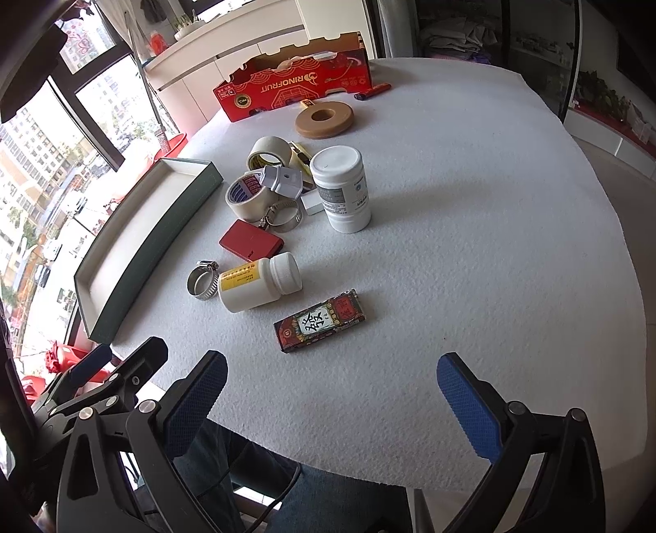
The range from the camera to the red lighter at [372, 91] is 13.2 in.
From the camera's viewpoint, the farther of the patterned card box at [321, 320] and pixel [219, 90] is pixel [219, 90].
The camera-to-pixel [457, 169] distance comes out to 9.0 in.
